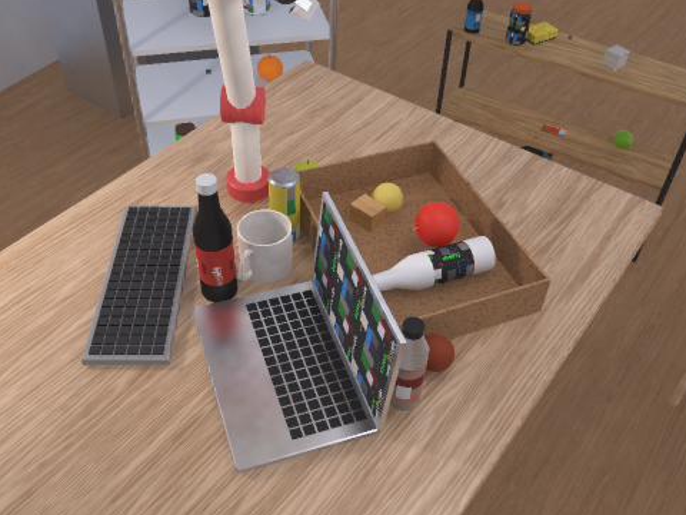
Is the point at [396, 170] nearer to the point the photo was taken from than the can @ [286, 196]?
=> No.
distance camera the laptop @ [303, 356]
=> 111.8 cm.
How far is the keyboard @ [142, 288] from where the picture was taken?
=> 120.2 cm.
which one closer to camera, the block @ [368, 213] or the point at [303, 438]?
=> The point at [303, 438].
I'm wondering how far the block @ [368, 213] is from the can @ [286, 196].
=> 16.2 cm.
